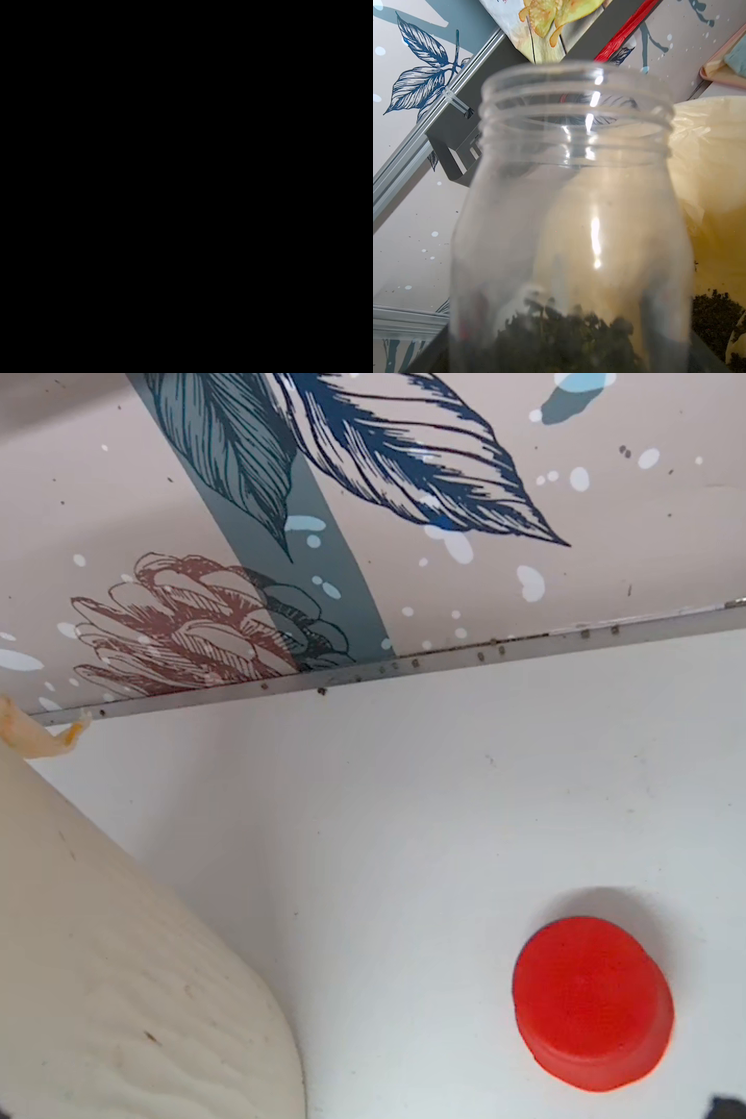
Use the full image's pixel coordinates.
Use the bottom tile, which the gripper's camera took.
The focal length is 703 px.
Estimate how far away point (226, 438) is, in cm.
44.3
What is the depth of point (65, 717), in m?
0.704
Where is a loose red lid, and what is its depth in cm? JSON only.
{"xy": [591, 1003], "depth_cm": 31.9}
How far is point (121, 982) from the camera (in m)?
0.243
